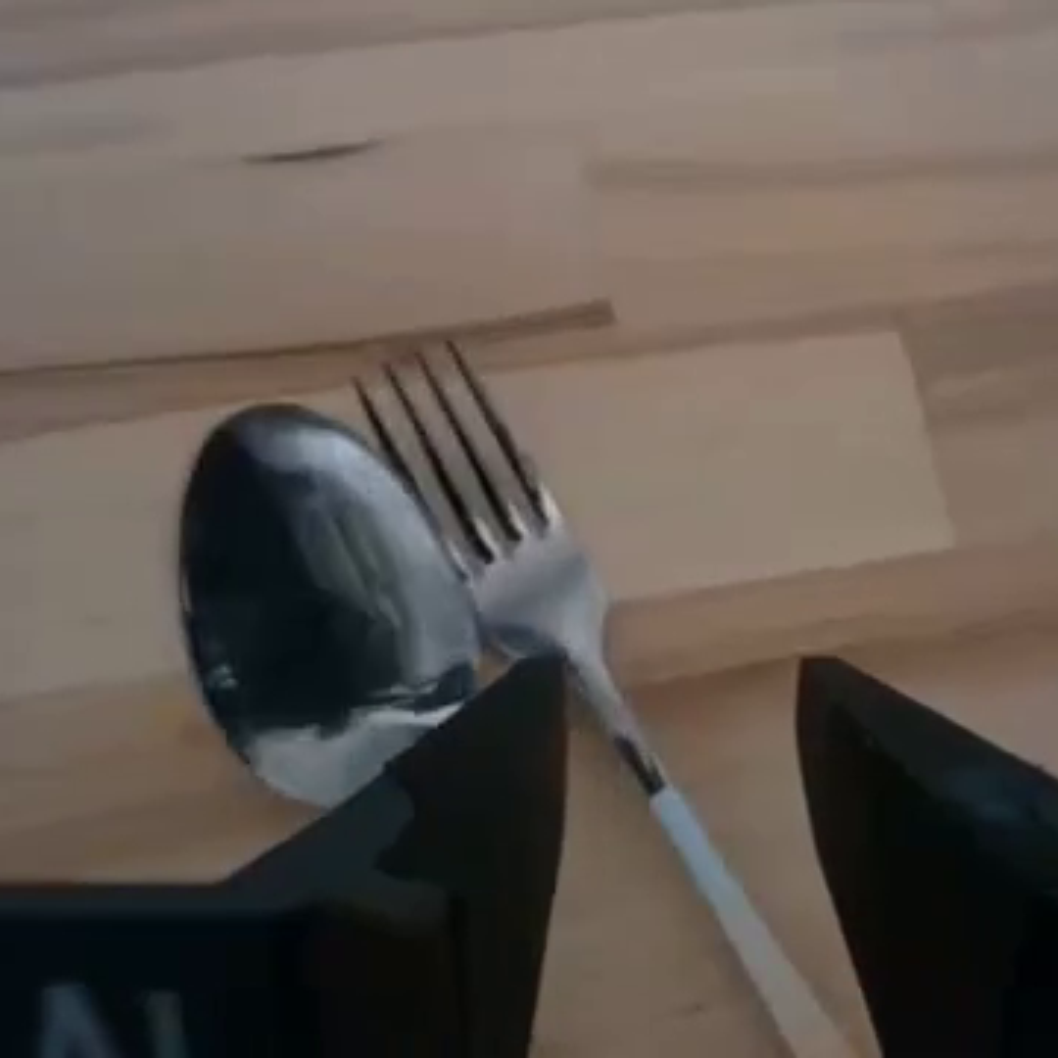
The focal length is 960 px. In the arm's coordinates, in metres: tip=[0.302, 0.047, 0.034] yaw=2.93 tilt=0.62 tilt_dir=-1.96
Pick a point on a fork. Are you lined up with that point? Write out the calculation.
Fork: at (542, 601)
Going straight down, the gripper lands at: (639, 729)
Error right in the image ≈ -0.016 m
Error up in the image ≈ 0.020 m
Image right, in the arm's axes = (cos(yaw), sin(yaw)) = (cos(2.93), sin(2.93)) = (-0.978, 0.210)
Image up, in the arm's axes = (-sin(yaw), cos(yaw)) = (-0.210, -0.978)
Move = error right × image right + error up × image up = -0.016 × (-0.978, 0.210) + 0.020 × (-0.210, -0.978) = (0.011, -0.023) m
New position = tip + move = (0.302, 0.047) + (0.011, -0.023) = (0.313, 0.024) m
Distance to move = √(0.011² + (-0.023)²) = 0.025 m
Lined up (within 0.02 m)? 0.025 ≥ 0.02, so no
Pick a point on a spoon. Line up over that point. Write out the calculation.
Spoon: at (315, 612)
Going straight down, the gripper lands at: (639, 729)
Error right in the image ≈ -0.048 m
Error up in the image ≈ 0.014 m
Image right, in the arm's axes = (cos(yaw), sin(yaw)) = (cos(2.93), sin(2.93)) = (-0.978, 0.210)
Image up, in the arm's axes = (-sin(yaw), cos(yaw)) = (-0.210, -0.978)
Move = error right × image right + error up × image up = -0.048 × (-0.978, 0.210) + 0.014 × (-0.210, -0.978) = (0.044, -0.024) m
New position = tip + move = (0.302, 0.047) + (0.044, -0.024) = (0.346, 0.023) m
Distance to move = √(0.044² + (-0.024)²) = 0.050 m
Already lined up (within 0.02 m)? 0.050 ≥ 0.02, so no
